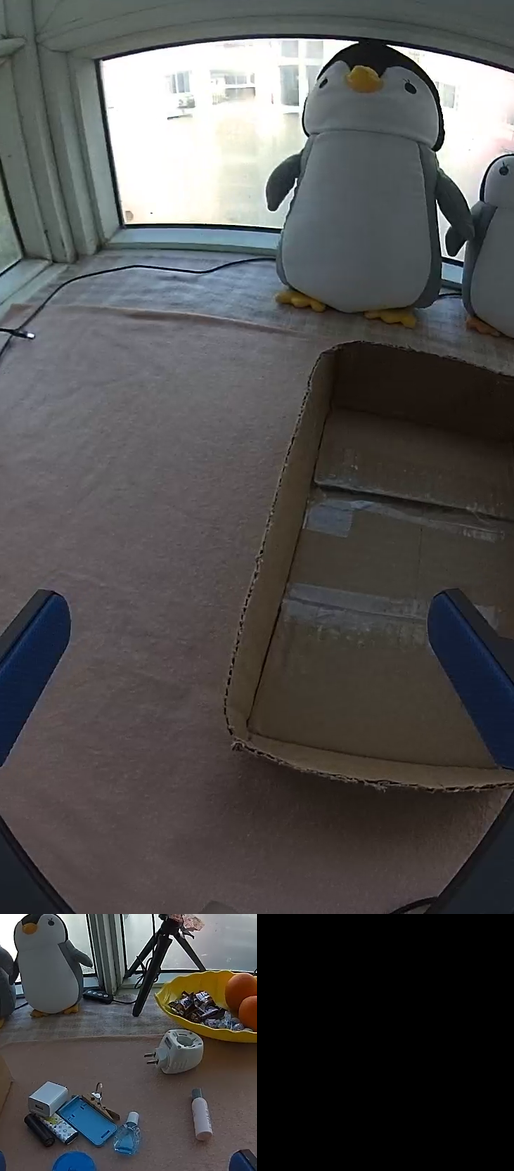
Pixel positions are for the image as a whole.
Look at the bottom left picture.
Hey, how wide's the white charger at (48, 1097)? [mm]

52 millimeters

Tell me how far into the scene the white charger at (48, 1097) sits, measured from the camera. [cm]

32.9 centimeters

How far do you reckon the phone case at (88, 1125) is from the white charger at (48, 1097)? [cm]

6.1 centimeters

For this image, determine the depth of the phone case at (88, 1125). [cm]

32.7 centimeters

